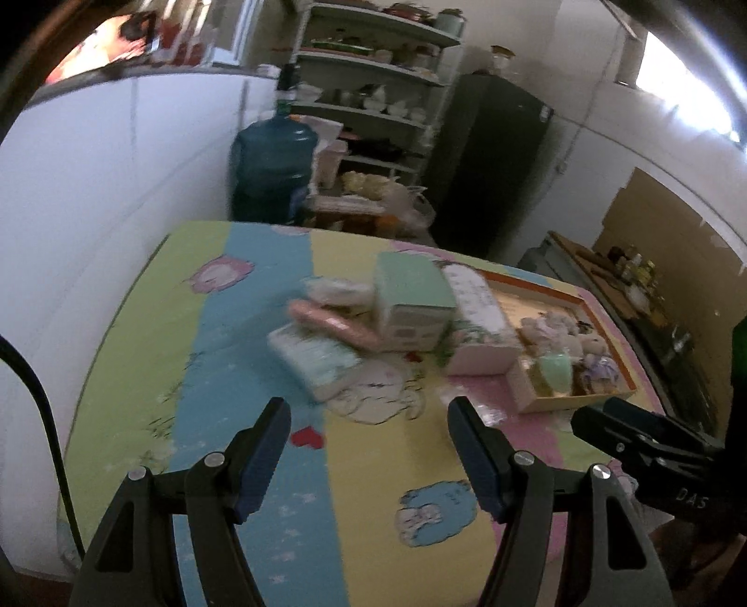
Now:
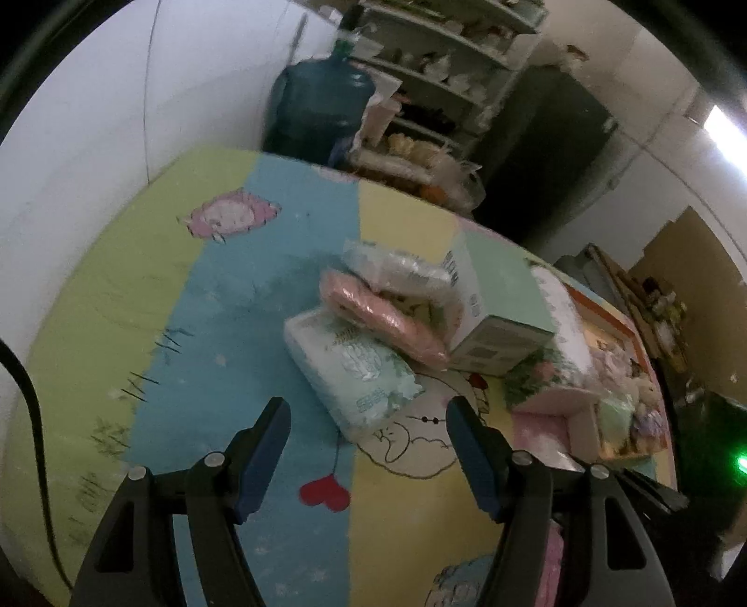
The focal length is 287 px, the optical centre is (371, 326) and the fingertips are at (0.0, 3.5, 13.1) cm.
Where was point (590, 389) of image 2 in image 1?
[505, 344]
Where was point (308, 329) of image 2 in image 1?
[283, 336]
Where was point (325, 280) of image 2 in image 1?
[288, 306]
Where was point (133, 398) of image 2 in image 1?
[174, 399]
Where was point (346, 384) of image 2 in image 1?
[308, 363]
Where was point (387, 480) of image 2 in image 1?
[349, 426]
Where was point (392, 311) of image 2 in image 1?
[333, 317]
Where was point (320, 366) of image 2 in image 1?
[292, 355]
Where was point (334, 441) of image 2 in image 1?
[309, 404]
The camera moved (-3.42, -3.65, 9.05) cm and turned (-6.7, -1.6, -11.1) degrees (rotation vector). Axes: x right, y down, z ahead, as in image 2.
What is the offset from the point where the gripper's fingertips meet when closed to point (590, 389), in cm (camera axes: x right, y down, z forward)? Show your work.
Same point in image 1: (505, 344)
Lens distortion: too large to triangulate
Depth ~ 17.3 cm
Right of the camera ~ 17.3 cm
Down from the camera ~ 4.9 cm
Offset = (right, down, depth) - fingertips = (17.3, 4.9, 17.3) - (0.0, 3.5, 13.1) = (17.3, 1.4, 4.2) cm
Between the fingers? no
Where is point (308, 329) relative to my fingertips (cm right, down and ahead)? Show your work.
Same point in image 1: (283, 336)
Lens distortion: small
Corrected for the turn = (283, 336) rotated by (6.7, 1.6, 11.1) degrees = (294, 286)
Shift in y = 286 - 329 = -43 px
Pixels from centre = 286 - 326 = -40 px
Depth = (focal length * move down - pixels from centre * move ahead) / shift = (287 * (-3.65) - (-40) * 9.05) / (-43) = (-1047.55 - (-362)) / (-43) = -685.55 / (-43) = 15.9 cm
Right of the camera = (x - centre x) * depth / focal length = (308 - 371) * 15.9 / 287 = -3.5 cm
Down from the camera = (y - centre y) * depth / focal length = (329 - 326) * 15.9 / 287 = 0.2 cm
Offset = (right, down, depth) - fingertips = (-3.5, 0.2, 15.9) - (0.0, 3.5, 13.1) = (-3.5, -3.3, 2.8) cm
Between the fingers? no
